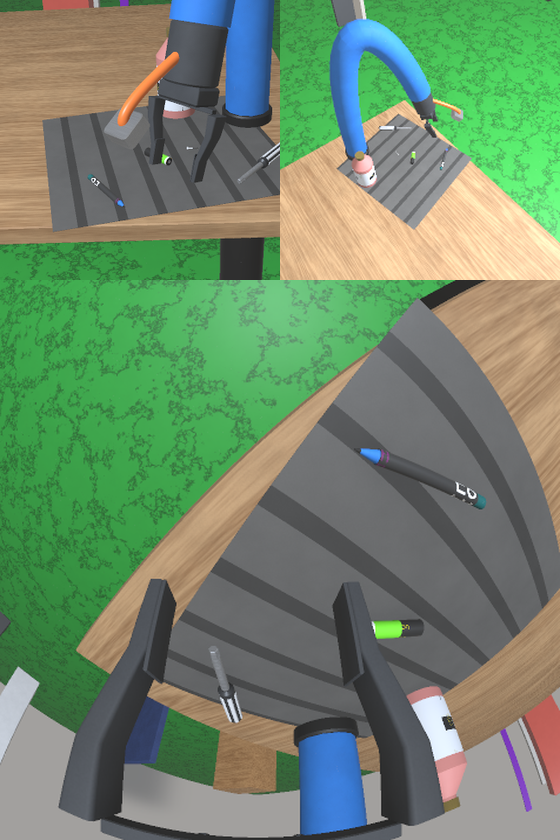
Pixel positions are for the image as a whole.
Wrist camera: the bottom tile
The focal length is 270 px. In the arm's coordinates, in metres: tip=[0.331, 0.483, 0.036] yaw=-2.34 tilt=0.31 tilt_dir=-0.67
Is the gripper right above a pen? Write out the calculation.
Pen: at (423, 476)
Going straight down, the gripper lands at: (258, 531)
Gap right in the image ≈ 0.091 m
Gap up in the image ≈ 0.045 m
Image right, in the arm's axes = (cos(yaw), sin(yaw)) = (cos(-2.34), sin(-2.34)) = (-0.696, -0.718)
Image up, in the arm's axes = (-sin(yaw), cos(yaw)) = (0.718, -0.696)
Move = gap right · image right + gap up · image up = 0.091 · (-0.696, -0.718) + 0.045 · (0.718, -0.696) = (-0.031, -0.097) m
New position = tip + move = (0.331, 0.483) + (-0.031, -0.097) = (0.300, 0.386) m
Distance to move = √((-0.031)² + (-0.097)²) = 0.102 m
Lined up (within 0.02 m)? 0.102 ≥ 0.02, so no
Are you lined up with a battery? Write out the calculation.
Battery: at (398, 629)
Going straight down, the gripper lands at: (258, 531)
Gap right in the image ≈ 0.109 m
Gap up in the image ≈ -0.071 m
Image right, in the arm's axes = (cos(yaw), sin(yaw)) = (cos(-2.34), sin(-2.34)) = (-0.696, -0.718)
Image up, in the arm's axes = (-sin(yaw), cos(yaw)) = (0.718, -0.696)
Move = gap right · image right + gap up · image up = 0.109 · (-0.696, -0.718) + (-0.071) · (0.718, -0.696) = (-0.127, -0.029) m
New position = tip + move = (0.331, 0.483) + (-0.127, -0.029) = (0.204, 0.454) m
Distance to move = √((-0.127)² + (-0.029)²) = 0.130 m
Lined up (within 0.02 m)? 0.130 ≥ 0.02, so no
